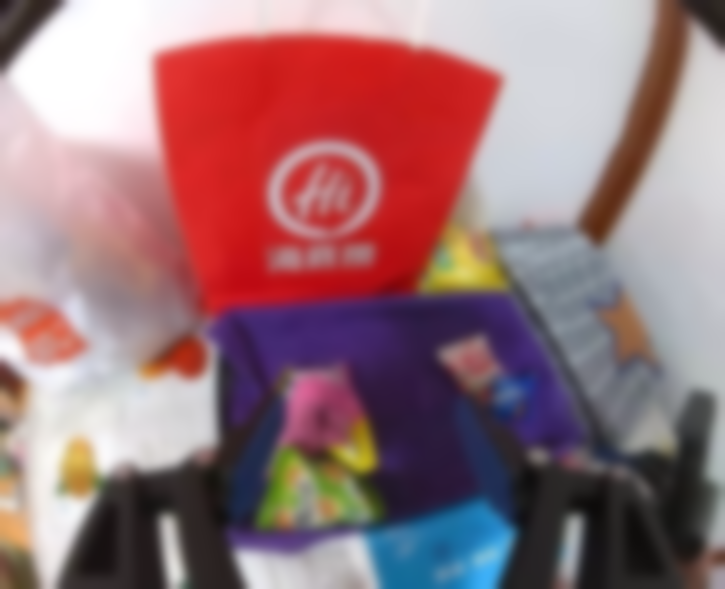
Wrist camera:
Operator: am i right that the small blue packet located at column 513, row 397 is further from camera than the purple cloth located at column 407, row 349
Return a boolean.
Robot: False
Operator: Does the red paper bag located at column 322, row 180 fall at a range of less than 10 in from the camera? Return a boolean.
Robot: True
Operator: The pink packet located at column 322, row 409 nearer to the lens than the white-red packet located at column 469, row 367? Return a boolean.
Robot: True
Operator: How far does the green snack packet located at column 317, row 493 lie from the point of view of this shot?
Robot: 6.5 in, roughly.
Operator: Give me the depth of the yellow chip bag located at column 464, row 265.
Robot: Close to 14.4 in.
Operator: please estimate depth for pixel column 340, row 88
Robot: Roughly 6.2 in from the viewpoint.
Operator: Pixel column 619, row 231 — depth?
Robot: Approximately 18.3 in.
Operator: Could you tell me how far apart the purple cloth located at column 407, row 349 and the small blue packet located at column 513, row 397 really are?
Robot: Around 4.8 in.
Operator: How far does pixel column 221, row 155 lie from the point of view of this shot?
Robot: Roughly 6.7 in.
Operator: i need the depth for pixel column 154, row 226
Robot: 11.5 in from the camera.
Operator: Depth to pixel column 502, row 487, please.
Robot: Estimated at 2.5 in.
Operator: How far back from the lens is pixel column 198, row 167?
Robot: Close to 6.7 in.
